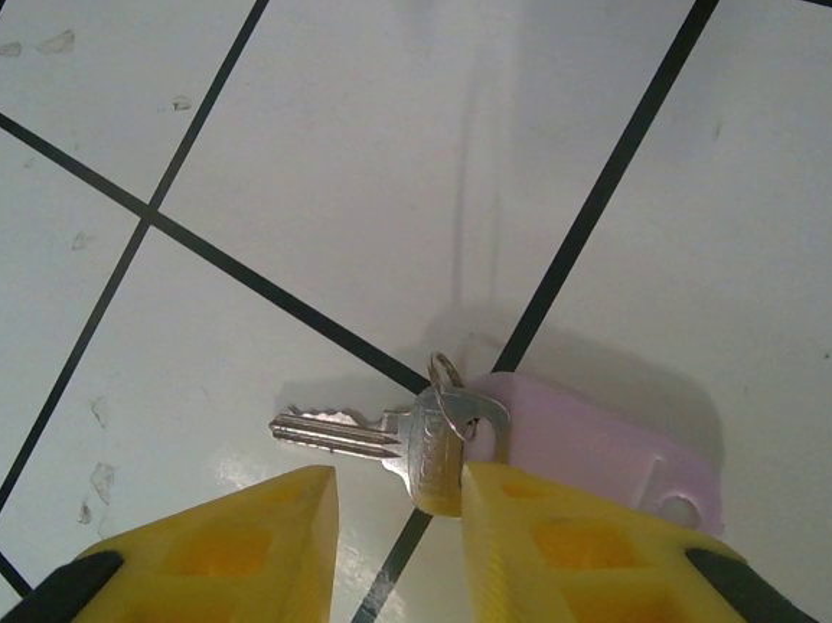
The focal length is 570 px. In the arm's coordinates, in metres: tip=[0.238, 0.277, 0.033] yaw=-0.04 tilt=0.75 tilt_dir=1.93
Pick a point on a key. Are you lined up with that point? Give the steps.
Key: pixel (431, 447)
Spot straight below the gripper: (428, 481)
Gap right in the image ≈ 0.001 m
Gap up in the image ≈ 0.006 m
Image right, in the arm's axes = (cos(yaw), sin(yaw)) = (cos(-0.04), sin(-0.04)) = (0.999, -0.040)
Image up, in the arm's axes = (-sin(yaw), cos(yaw)) = (0.040, 0.999)
Move = gap right · image right + gap up · image up = 0.001 · (0.999, -0.040) + 0.006 · (0.040, 0.999) = (0.001, 0.006) m
Target = tip + move = (0.238, 0.277) + (0.001, 0.006) = (0.239, 0.283) m
Length of the move = √(0.001² + 0.006²) = 0.006 m
Lined up (within 0.02 m)? 0.006 < 0.02, so yes
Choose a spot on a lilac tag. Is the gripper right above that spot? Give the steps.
Lilac tag: pixel (597, 447)
Spot straight below the gripper: (428, 481)
Gap right in the image ≈ 0.031 m
Gap up in the image ≈ 0.005 m
Image right, in the arm's axes = (cos(yaw), sin(yaw)) = (cos(-0.04), sin(-0.04)) = (0.999, -0.040)
Image up, in the arm's axes = (-sin(yaw), cos(yaw)) = (0.040, 0.999)
Move = gap right · image right + gap up · image up = 0.031 · (0.999, -0.040) + 0.005 · (0.040, 0.999) = (0.031, 0.004) m
Target = tip + move = (0.238, 0.277) + (0.031, 0.004) = (0.269, 0.281) m
Length of the move = √(0.031² + 0.004²) = 0.031 m
Lined up (within 0.02 m)? 0.031 ≥ 0.02, so no
